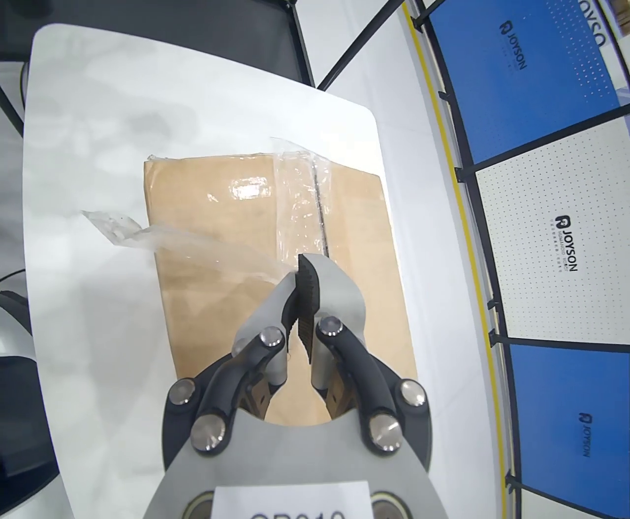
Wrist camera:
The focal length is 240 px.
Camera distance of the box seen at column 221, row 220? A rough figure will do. 17 cm
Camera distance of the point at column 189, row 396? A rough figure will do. 7 cm
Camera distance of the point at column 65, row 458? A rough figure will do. 23 cm
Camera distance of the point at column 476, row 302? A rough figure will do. 198 cm
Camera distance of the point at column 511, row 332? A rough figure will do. 196 cm
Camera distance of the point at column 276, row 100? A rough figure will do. 41 cm
